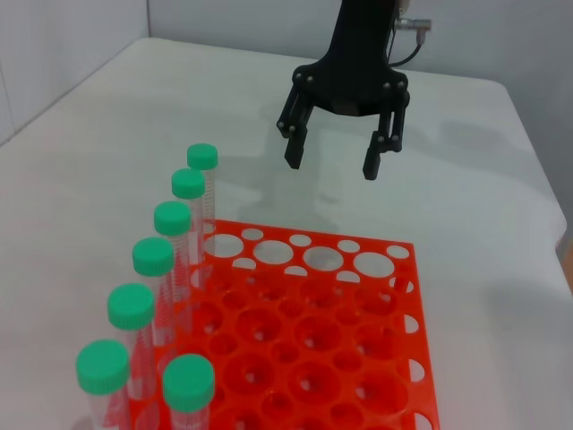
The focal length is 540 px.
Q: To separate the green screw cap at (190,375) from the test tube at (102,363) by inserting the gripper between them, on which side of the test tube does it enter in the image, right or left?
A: right
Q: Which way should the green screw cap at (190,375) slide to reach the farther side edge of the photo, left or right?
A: right
